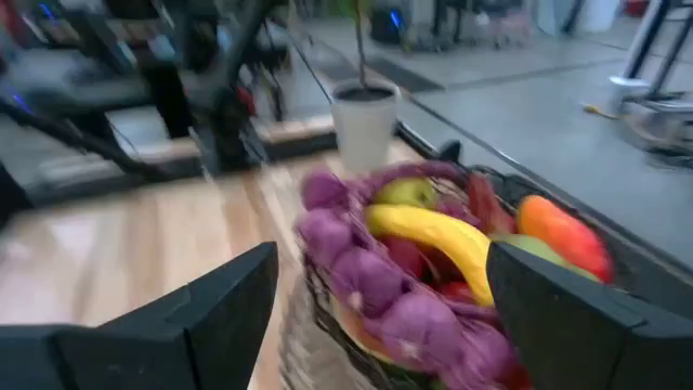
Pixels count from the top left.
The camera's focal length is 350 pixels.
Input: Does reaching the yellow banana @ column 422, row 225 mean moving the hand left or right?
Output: Right
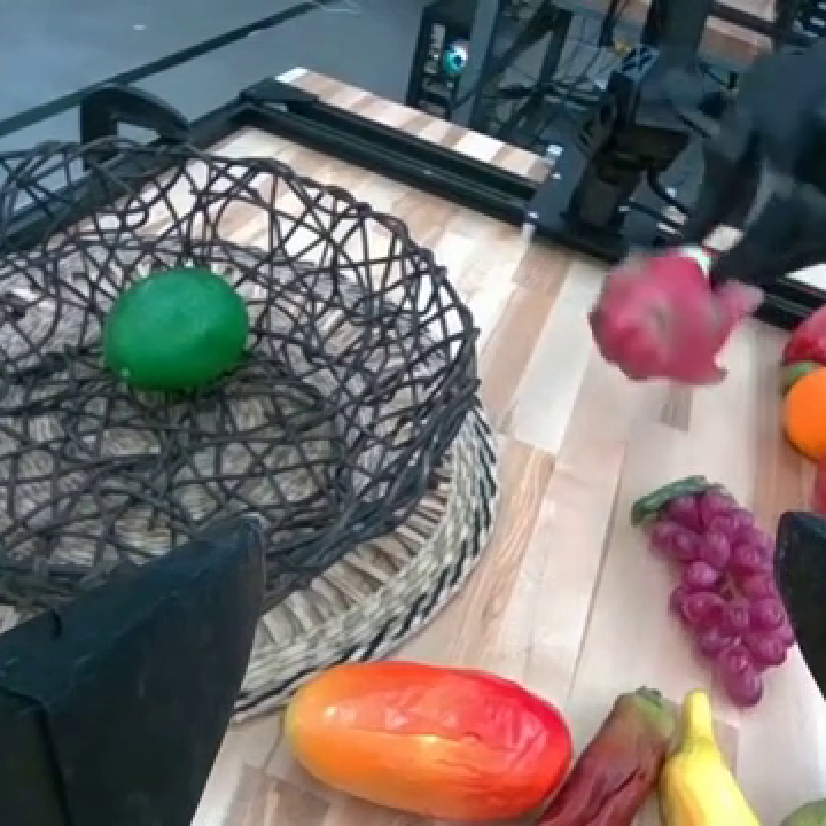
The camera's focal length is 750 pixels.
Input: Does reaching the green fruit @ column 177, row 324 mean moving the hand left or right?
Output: Left
